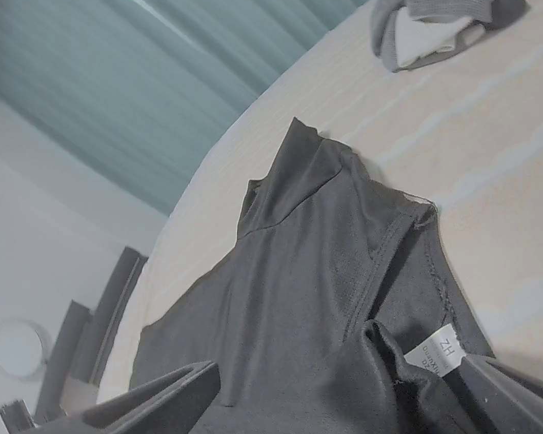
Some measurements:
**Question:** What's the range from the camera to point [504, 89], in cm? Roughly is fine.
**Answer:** 13 centimetres

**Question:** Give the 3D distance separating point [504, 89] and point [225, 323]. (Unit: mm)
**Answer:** 319 millimetres

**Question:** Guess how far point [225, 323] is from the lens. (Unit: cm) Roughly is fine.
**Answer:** 26 centimetres

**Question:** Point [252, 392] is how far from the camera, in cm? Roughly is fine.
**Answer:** 17 centimetres

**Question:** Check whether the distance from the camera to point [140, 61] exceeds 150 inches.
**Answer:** no

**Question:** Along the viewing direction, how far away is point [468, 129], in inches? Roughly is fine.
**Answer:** 6 inches

